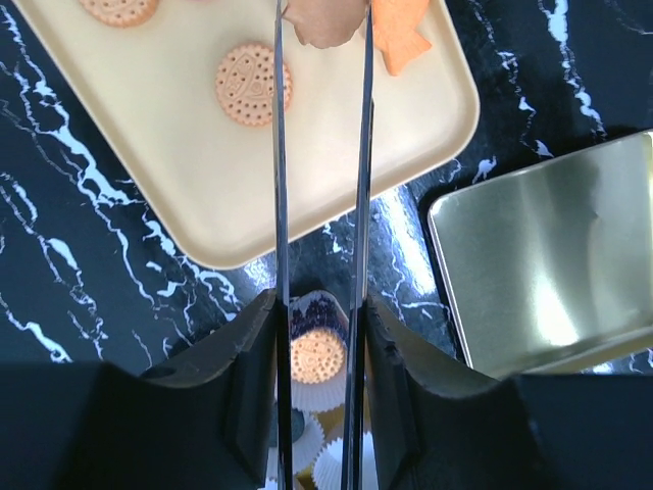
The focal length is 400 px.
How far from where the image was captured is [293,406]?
296 mm

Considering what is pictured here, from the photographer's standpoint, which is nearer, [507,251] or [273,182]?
[273,182]

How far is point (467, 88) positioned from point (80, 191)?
26.8cm

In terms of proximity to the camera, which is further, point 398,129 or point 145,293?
point 145,293

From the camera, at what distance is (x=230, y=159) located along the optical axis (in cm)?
26.7

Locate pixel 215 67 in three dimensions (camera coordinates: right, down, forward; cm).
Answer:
(-7.1, -11.4, 24.9)

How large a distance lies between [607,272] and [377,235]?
185 mm

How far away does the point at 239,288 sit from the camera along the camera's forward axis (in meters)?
0.30

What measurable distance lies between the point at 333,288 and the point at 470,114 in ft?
0.50

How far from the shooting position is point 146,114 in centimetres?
25.6

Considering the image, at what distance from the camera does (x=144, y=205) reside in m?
0.28

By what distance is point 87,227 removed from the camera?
28.0 centimetres

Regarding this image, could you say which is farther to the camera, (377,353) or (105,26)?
(105,26)

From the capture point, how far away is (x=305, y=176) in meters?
0.27

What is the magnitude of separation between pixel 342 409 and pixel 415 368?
0.833 feet

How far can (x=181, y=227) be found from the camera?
27.6 centimetres

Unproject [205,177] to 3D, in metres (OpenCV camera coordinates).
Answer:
(-0.083, -0.049, 0.270)

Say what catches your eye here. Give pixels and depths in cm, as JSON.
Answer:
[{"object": "pale orange tray", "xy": [205, 184], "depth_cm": 27.1}, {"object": "brownish cookie", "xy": [324, 22], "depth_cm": 18.7}]
